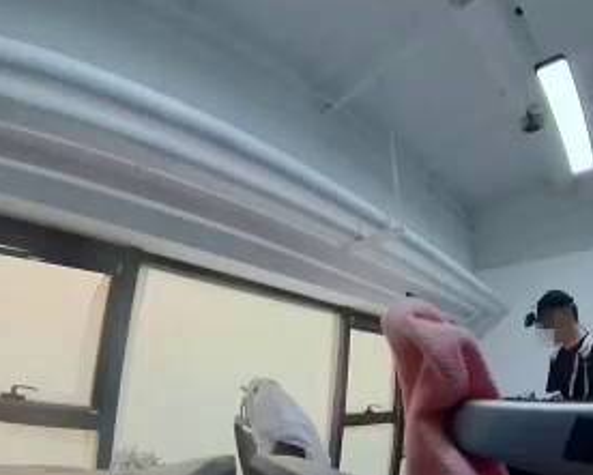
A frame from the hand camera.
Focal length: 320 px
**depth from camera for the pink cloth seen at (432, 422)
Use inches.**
5.4 in.

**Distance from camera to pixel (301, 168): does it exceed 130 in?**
No.

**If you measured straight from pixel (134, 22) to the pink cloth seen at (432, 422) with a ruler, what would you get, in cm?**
204.0 cm.

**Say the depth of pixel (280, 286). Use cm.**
211.5 cm.

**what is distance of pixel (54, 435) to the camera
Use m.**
1.049 m.

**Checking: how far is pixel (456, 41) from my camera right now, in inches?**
79.2 in.

